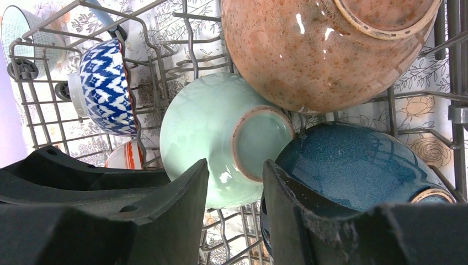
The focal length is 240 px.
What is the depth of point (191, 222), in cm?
9.6
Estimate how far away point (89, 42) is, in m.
0.376
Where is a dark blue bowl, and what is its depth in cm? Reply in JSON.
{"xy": [358, 163], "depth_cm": 12.8}
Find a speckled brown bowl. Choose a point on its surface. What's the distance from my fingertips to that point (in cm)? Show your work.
Where the fingertips would meet: pixel (235, 164), depth ≈ 14.9 cm
Speckled brown bowl: pixel (308, 49), depth ≈ 11.4 cm
Forward = object depth − fingertip depth = 11.4 − 14.9 = -3.5 cm
Right of the fingertips ≈ 3.6 cm
Down from the fingertips ≈ -5.9 cm
Straight-line distance = √(forward² + right² + down²) = √((-3.5)² + 3.6² + (-5.9)²) = 7.7 cm
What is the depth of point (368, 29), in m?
0.104
